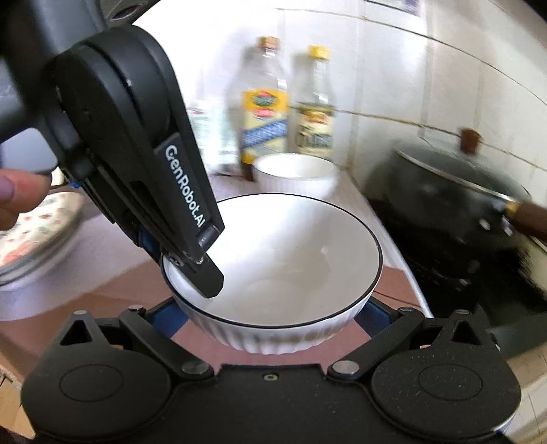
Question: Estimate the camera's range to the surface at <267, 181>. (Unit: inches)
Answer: Around 12.5 in

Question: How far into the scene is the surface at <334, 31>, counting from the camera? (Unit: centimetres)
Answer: Around 33.4 cm

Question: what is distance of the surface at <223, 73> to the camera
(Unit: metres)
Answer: Around 0.393 m

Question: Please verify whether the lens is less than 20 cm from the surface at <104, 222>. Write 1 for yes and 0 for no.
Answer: 0

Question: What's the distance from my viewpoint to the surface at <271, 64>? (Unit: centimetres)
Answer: Around 35.4 cm

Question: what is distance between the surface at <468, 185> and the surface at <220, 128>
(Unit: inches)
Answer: Around 15.9 in

